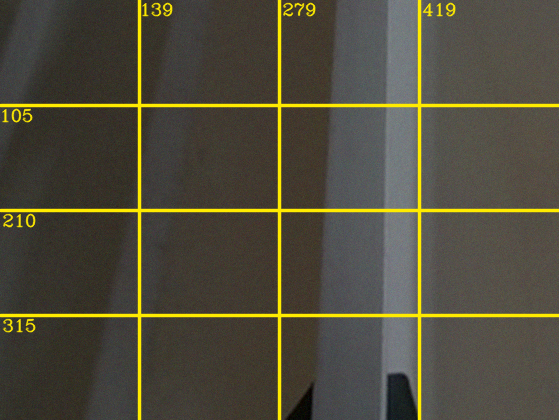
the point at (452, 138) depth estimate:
9.5 inches
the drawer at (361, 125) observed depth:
6.2 inches
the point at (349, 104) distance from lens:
6.3 inches
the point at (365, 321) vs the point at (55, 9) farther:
the point at (55, 9)
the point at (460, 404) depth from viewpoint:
8.7 inches
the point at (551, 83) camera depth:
10.8 inches
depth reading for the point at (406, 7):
8.9 inches
